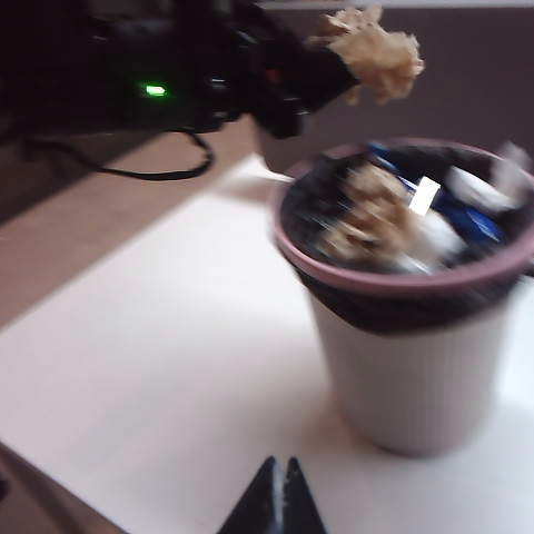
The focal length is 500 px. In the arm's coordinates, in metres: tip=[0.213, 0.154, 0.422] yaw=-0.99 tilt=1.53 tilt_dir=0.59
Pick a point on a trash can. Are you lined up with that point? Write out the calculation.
Trash can: pixel (414, 368)
Going straight down, the gripper lands: below the image
Gap right in the image ~ 0.044 m
Gap up in the image ~ 0.264 m
Image right, in the arm's axes = (cos(yaw), sin(yaw)) = (cos(-0.99), sin(-0.99)) = (0.549, -0.836)
Image up, in the arm's axes = (-sin(yaw), cos(yaw)) = (0.836, 0.549)
Move = gap right * image right + gap up * image up = 0.044 * (0.549, -0.836) + 0.264 * (0.836, 0.549) = (0.245, 0.108) m
Target = tip + move = (0.213, 0.154) + (0.245, 0.108) = (0.458, 0.262) m
Length of the move = sqrt(0.245**2 + 0.108**2) = 0.268 m
Lined up (within 0.02 m)? 0.268 >= 0.02, so no
